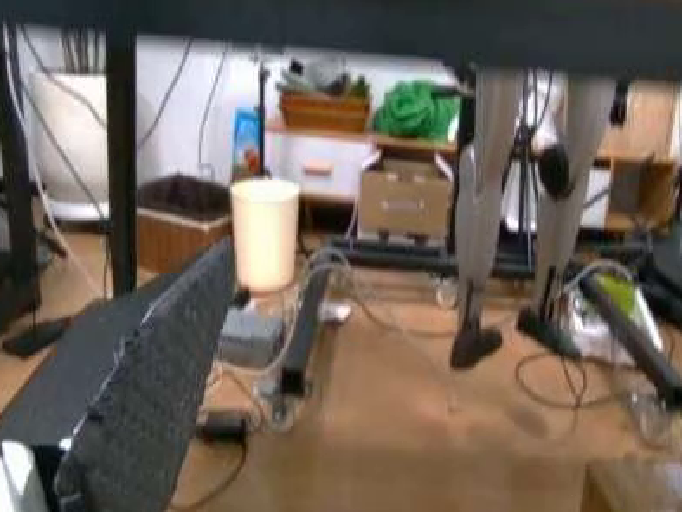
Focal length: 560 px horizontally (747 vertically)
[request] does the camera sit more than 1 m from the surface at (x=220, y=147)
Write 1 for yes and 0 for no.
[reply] 1
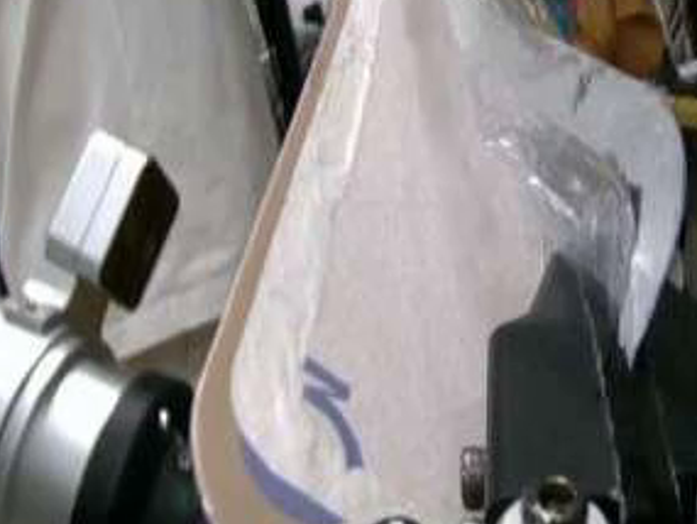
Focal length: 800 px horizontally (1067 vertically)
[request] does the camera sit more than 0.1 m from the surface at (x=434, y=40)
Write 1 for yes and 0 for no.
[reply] 1
